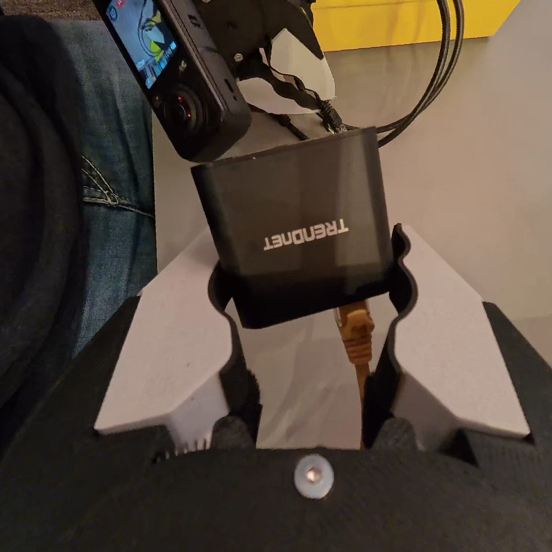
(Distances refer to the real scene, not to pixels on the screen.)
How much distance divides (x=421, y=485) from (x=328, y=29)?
1.221 ft

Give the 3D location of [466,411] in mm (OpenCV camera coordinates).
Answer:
(37, 26, 61)

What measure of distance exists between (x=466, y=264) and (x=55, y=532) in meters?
0.296

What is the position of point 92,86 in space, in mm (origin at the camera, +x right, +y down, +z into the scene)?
(-171, -183, 319)

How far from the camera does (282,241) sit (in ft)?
0.306

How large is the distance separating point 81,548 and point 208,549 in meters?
0.016

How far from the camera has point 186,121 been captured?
159 millimetres

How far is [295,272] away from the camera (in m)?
0.097

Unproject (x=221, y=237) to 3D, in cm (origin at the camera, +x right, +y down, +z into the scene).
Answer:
(-1.4, -1.2, 9.4)

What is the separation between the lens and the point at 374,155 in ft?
0.283

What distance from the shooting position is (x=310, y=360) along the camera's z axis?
10.01 inches

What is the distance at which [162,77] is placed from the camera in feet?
0.516

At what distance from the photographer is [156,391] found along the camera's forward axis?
0.071 m

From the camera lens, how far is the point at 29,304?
0.774 feet

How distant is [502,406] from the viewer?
6.1 cm
